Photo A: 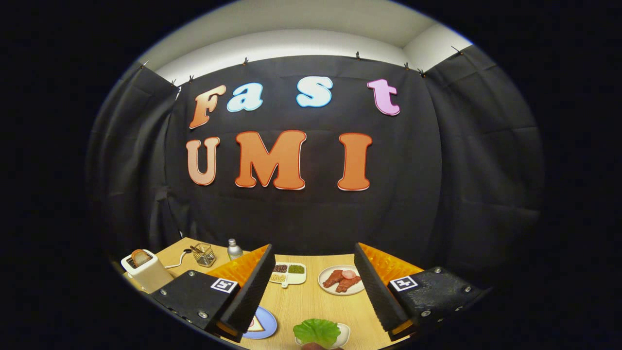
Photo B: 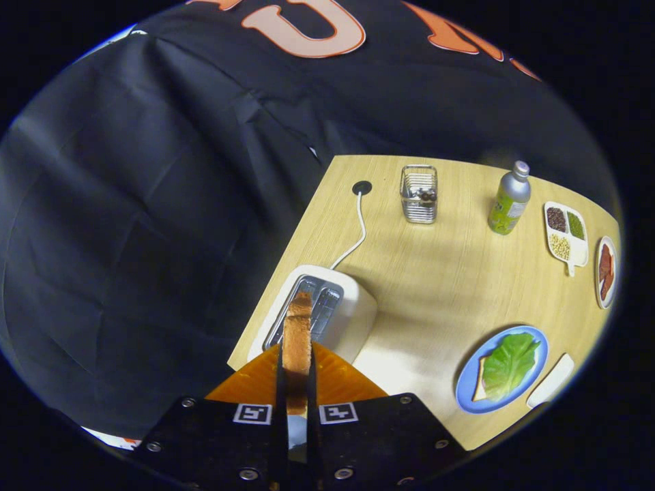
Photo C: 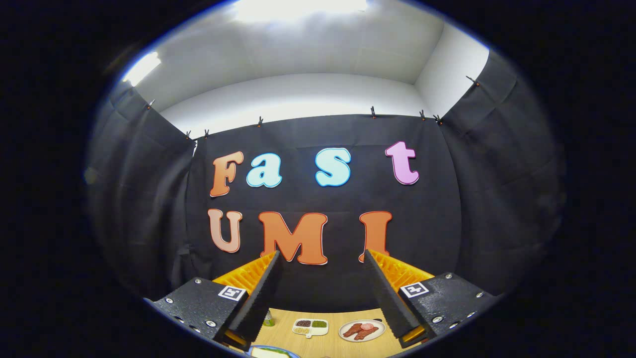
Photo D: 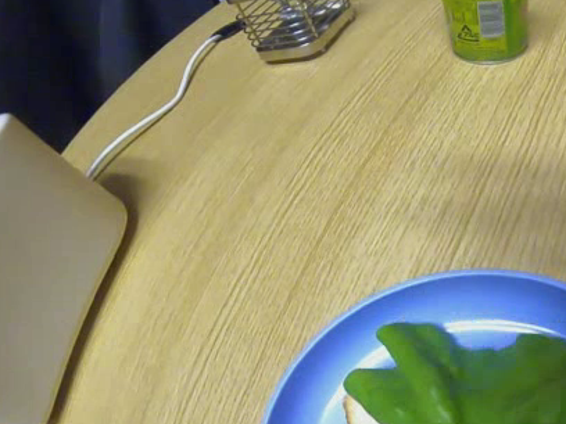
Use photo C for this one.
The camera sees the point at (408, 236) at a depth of 67 cm.
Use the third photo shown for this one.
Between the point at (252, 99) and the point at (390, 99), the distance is 159 cm.
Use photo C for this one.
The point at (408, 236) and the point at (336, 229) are 35 cm apart.
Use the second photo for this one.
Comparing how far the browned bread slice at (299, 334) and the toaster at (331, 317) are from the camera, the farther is the toaster.
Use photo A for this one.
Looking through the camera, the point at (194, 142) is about 76 cm away.
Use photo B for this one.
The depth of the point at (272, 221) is 101 cm.
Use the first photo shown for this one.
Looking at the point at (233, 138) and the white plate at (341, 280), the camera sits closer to the white plate at (341, 280).
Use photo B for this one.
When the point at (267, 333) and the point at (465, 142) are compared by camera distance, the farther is the point at (465, 142).
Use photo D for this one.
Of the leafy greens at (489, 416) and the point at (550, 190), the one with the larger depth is the point at (550, 190).
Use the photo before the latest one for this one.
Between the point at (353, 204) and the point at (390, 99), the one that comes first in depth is the point at (353, 204).
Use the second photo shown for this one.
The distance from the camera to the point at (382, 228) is 51 cm.
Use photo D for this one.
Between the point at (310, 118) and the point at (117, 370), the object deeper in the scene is the point at (310, 118).
